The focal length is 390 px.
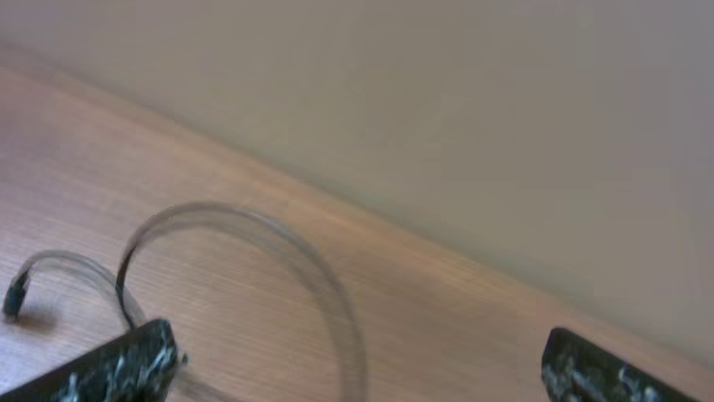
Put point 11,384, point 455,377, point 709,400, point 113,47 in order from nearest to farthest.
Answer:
point 11,384 → point 455,377 → point 113,47 → point 709,400

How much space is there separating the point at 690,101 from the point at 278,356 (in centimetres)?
33.0

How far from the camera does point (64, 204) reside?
0.913 ft

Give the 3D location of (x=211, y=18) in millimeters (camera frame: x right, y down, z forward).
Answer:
(-108, -136, 290)

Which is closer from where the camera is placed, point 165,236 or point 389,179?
point 165,236

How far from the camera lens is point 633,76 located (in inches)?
10.02

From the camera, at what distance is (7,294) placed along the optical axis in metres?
0.227

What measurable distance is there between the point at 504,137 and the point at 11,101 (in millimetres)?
401

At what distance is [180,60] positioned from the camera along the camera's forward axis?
1.044 feet

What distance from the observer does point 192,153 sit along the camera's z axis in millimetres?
357

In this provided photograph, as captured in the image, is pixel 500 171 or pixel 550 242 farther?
pixel 550 242

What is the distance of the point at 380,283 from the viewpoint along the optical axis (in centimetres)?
33.8

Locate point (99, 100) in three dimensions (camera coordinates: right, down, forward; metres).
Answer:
(-0.235, -0.091, 0.356)

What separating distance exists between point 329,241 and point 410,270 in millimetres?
81

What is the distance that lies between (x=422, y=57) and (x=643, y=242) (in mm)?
261

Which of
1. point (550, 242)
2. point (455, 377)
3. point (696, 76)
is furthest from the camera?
point (550, 242)

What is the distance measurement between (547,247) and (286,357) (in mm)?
262

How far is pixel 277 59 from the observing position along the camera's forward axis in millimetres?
301

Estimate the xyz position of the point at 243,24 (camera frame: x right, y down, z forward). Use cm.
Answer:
(-8.4, -13.0, 28.8)

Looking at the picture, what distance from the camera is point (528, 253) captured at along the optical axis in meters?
0.377

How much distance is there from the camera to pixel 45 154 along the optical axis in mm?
299

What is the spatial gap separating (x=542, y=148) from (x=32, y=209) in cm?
37.4

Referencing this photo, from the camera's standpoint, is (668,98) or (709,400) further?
(709,400)
